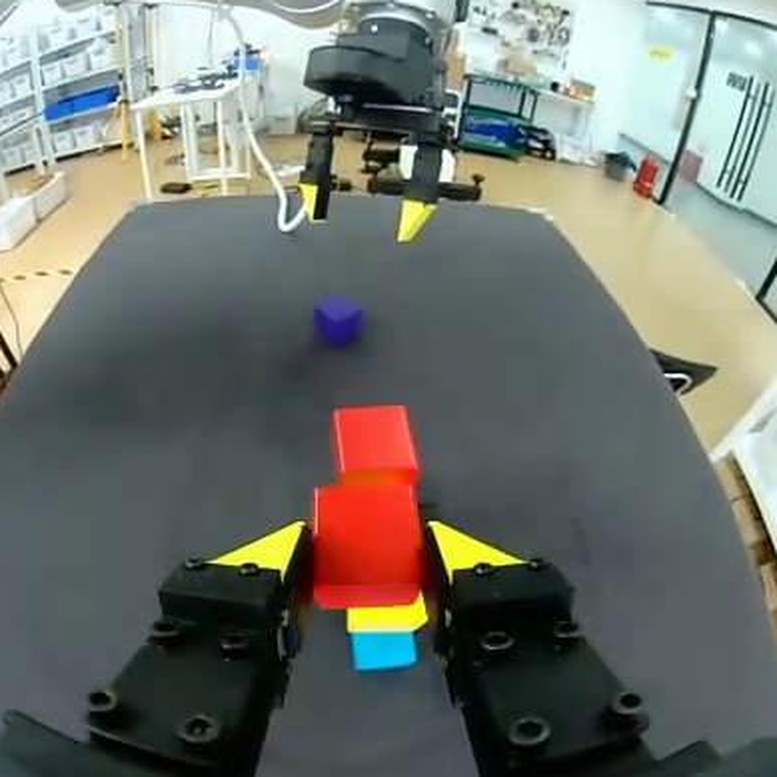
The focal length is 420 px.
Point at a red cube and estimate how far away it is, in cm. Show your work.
Position in the image: (372, 434)
Opposite edges: (336, 445), (414, 445)
Apparent size = 414 - 336 = 78 px
Physical size ≈ 2.9 cm
Distance from the camera = focal length × physical size / apparent size = 420 × 2.9 / 78 = 15.6 cm
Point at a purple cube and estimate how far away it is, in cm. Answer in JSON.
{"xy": [336, 318], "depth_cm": 35.0}
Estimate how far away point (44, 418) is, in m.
0.275
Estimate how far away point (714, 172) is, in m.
2.751
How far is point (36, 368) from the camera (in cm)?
31.1
